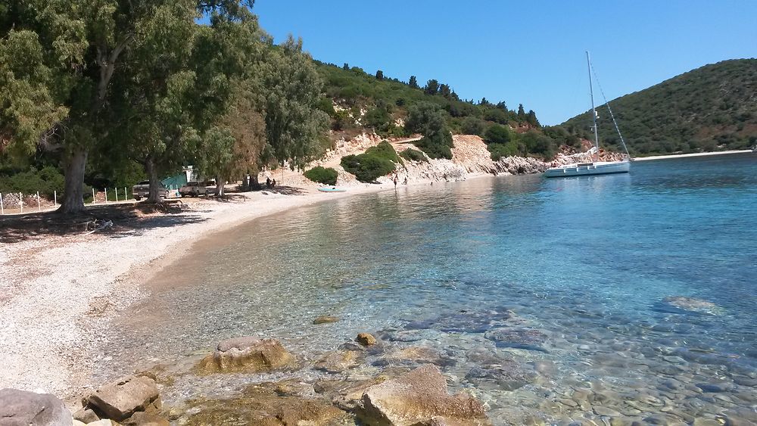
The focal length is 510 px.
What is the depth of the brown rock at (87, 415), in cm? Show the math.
Edges: (73, 417), (98, 417)
Real size ≈ 29.2 cm
Apparent size = 98 - 73 = 25 px
Depth = focal length × real size / apparent size = 510 × 29.2 / 25 = 595.7 cm
